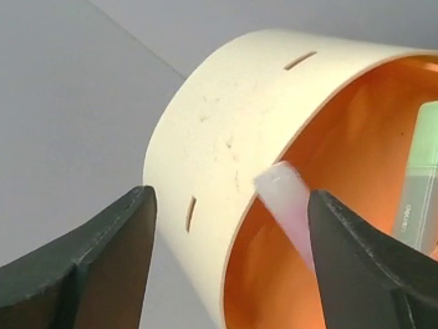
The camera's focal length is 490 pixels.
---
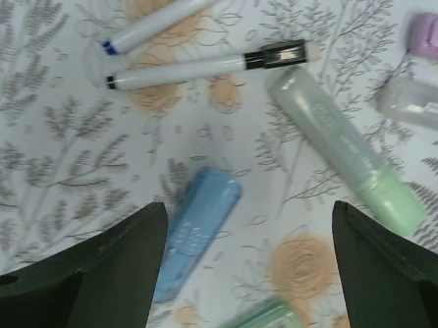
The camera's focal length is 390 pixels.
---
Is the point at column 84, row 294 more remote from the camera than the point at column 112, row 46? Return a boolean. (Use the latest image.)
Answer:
False
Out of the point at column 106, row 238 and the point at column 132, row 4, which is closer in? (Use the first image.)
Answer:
The point at column 106, row 238.
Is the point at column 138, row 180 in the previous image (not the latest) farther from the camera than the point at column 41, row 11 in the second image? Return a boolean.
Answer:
True
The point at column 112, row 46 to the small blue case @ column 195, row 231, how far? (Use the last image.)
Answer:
About 10.4 cm.
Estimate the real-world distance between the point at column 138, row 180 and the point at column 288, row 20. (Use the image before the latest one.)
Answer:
About 25.0 cm.
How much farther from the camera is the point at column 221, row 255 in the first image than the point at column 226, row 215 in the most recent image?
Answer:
3.9 cm.
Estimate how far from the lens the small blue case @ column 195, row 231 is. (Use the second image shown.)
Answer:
About 21.3 cm.
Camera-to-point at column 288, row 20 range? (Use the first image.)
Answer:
About 54.5 cm.
